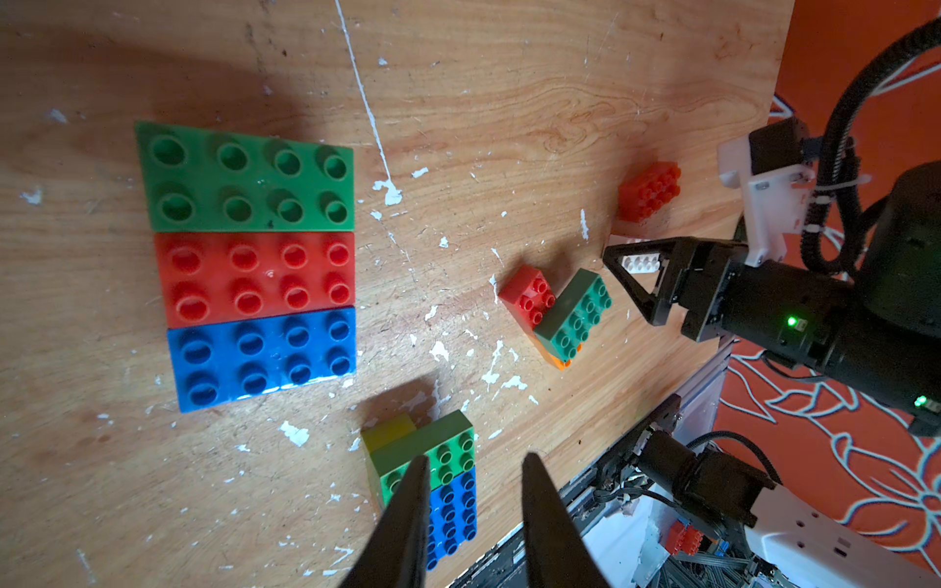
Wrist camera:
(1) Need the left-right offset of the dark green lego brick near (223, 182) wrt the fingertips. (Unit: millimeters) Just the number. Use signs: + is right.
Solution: -86
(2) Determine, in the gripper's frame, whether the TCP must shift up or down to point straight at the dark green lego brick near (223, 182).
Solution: up
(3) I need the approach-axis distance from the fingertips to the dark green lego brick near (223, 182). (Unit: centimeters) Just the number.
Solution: 5.3
